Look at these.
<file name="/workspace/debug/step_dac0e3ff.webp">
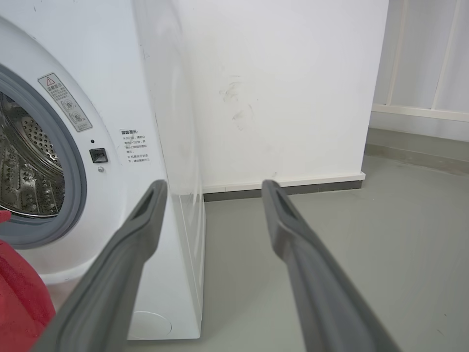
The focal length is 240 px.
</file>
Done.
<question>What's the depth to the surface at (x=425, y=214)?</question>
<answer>94.1 centimeters</answer>
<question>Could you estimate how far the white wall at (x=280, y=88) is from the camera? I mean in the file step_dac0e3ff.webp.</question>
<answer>89.8 centimeters</answer>
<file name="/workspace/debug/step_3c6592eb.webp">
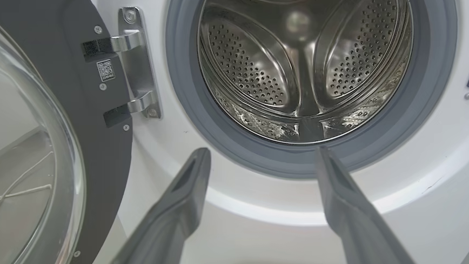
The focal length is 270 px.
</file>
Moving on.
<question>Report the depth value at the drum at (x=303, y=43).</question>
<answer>67.8 centimeters</answer>
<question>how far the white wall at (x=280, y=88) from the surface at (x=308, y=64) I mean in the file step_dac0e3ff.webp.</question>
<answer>12.3 centimeters</answer>
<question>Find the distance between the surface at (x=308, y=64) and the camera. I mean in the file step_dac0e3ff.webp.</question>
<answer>86.9 centimeters</answer>
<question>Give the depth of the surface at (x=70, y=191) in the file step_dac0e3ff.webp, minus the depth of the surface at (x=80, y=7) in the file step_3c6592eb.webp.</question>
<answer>9.2 centimeters</answer>
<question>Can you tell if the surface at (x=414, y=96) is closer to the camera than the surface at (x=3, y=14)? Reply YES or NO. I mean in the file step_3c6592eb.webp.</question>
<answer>NO</answer>
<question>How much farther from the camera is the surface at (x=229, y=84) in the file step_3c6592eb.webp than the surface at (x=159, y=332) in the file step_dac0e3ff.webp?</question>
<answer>25.1 centimeters</answer>
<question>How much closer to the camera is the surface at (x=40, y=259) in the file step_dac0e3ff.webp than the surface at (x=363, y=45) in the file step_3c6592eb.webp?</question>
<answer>22.7 centimeters</answer>
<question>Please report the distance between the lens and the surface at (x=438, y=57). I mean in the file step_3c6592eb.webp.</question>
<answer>27.6 centimeters</answer>
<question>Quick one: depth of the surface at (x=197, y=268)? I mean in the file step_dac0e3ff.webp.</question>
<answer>57.8 centimeters</answer>
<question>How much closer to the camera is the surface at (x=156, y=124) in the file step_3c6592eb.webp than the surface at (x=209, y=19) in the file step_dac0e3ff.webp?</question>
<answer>37.8 centimeters</answer>
